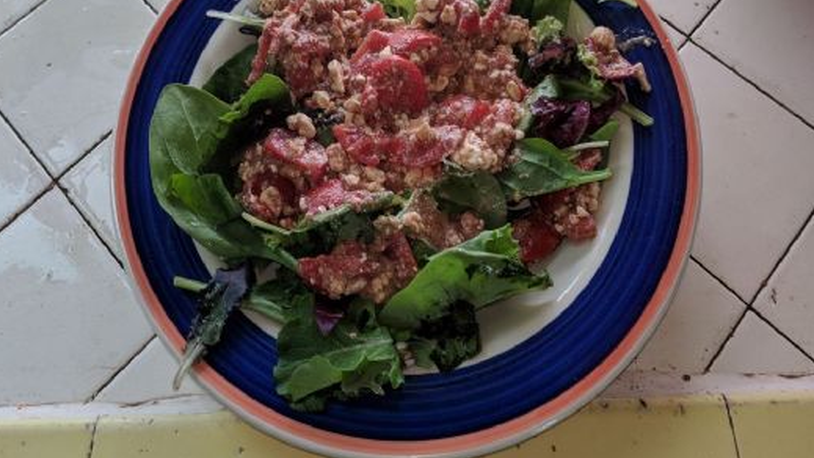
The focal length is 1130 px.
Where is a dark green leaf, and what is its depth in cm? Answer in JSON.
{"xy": [463, 279], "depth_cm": 49.3}
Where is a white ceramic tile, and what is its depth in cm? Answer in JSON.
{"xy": [752, 173], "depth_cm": 63.0}
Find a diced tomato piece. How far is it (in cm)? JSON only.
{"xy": [337, 265], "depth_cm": 51.0}
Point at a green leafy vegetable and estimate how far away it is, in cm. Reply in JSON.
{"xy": [196, 165], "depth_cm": 53.1}
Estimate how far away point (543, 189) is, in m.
0.53
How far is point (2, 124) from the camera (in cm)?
66.2
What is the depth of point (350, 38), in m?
0.56
